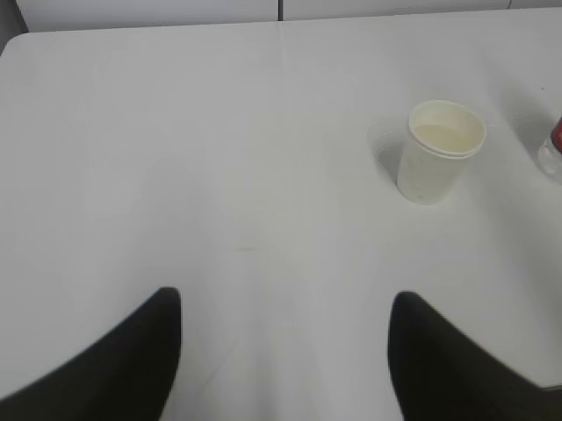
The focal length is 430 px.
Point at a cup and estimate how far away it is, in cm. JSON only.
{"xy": [448, 132], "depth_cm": 40.1}
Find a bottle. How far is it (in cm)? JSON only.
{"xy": [549, 157], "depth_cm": 45.6}
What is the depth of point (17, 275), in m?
0.380
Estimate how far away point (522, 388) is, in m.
0.076
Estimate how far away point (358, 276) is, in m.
0.386
